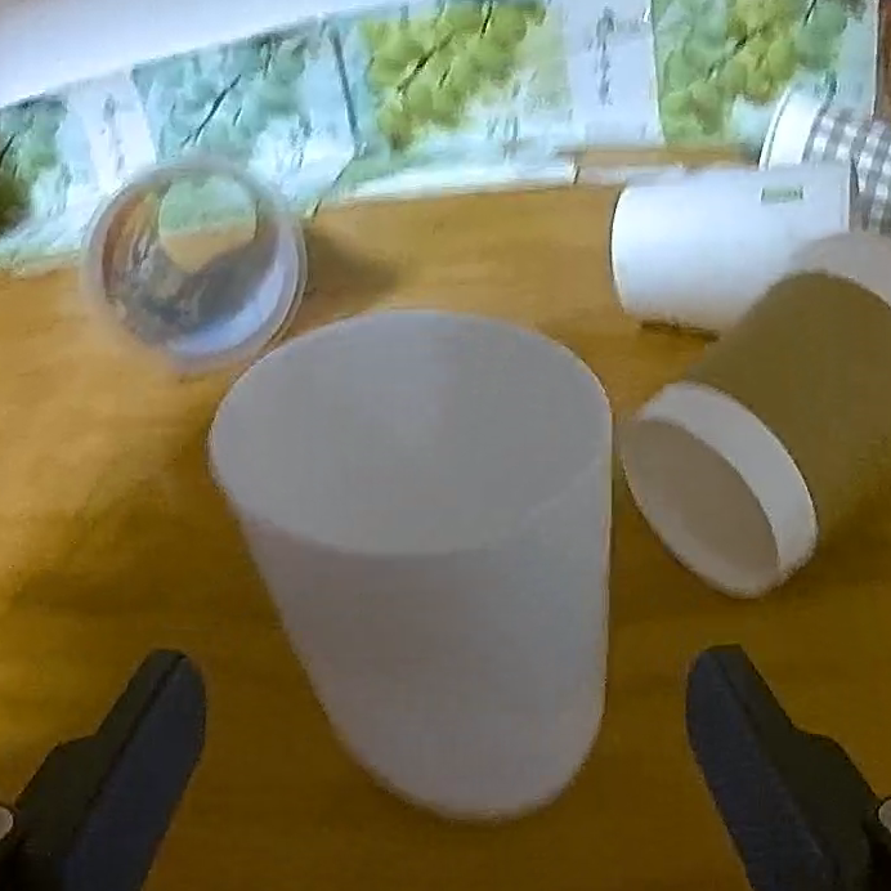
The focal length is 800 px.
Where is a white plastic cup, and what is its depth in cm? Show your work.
Position in the image: (411, 471)
Edges: (254, 558), (607, 569)
Span in the image = √((607 - 254)² + (569 - 558)²) = 353 px
True span ≈ 5.3 cm
Depth = focal length × true span / span in the image = 800 × 5.3 / 353 = 12.0 cm
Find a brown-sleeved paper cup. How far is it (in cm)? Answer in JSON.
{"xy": [847, 372], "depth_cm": 16.6}
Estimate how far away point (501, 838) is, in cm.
15.1
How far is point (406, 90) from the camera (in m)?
0.50
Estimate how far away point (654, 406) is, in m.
0.18
